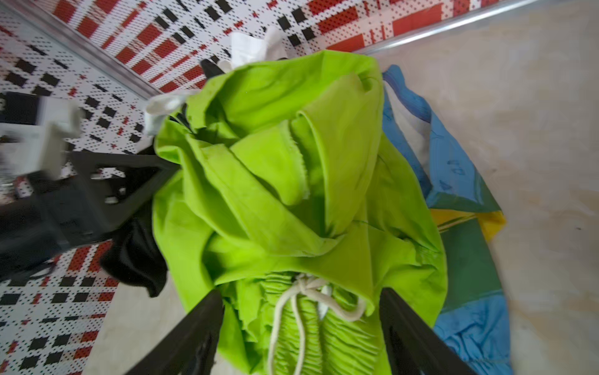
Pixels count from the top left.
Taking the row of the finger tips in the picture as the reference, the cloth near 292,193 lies above it.
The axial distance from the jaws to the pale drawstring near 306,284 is 4.9 centimeters.
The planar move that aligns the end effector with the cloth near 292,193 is 0.6 centimeters left and 1.4 centimeters up.
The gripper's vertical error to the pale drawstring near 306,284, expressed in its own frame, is 5.0 centimeters down.
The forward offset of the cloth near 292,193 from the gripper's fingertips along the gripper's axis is 6.9 centimeters.
